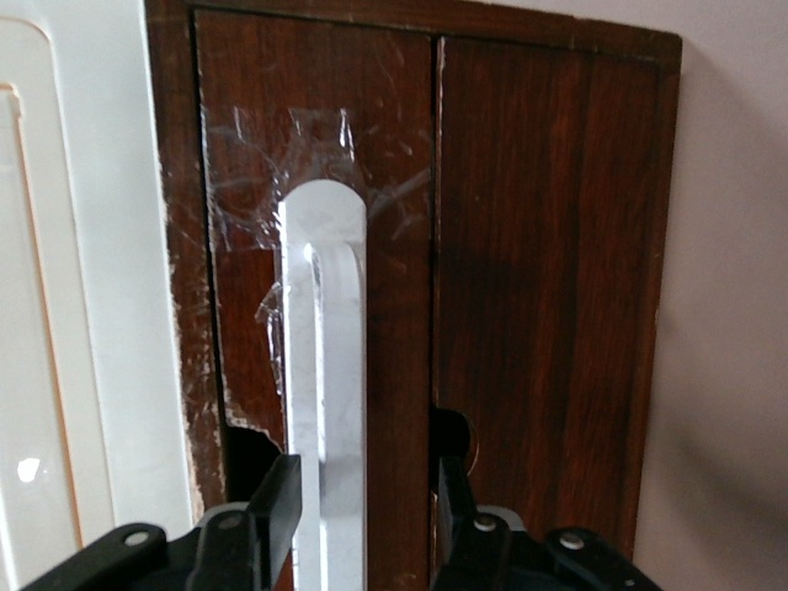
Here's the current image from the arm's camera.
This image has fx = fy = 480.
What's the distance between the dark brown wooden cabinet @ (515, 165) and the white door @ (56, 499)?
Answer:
About 21.3 centimetres
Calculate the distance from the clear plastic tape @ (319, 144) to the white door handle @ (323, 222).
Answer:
About 2.7 centimetres
